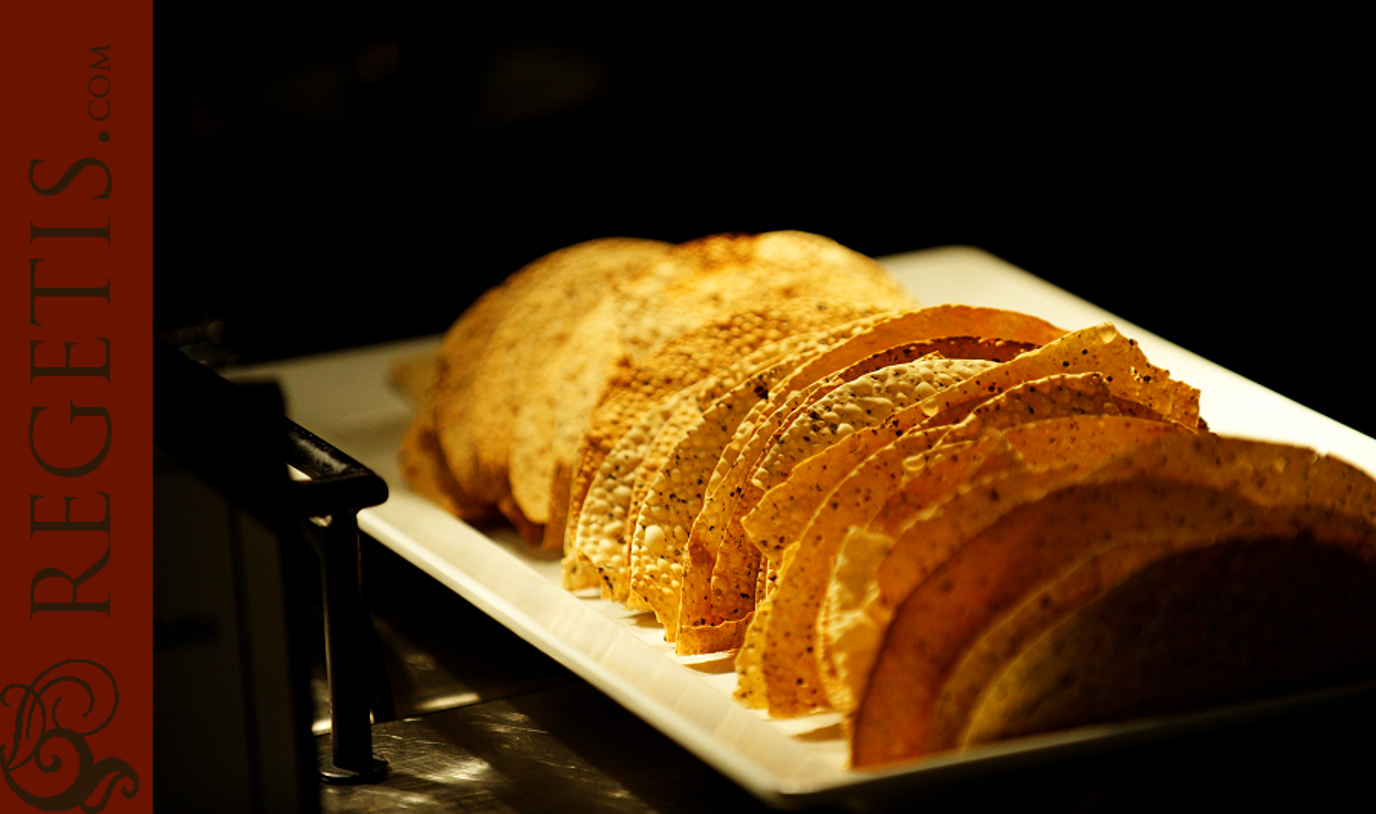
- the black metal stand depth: 1012 mm
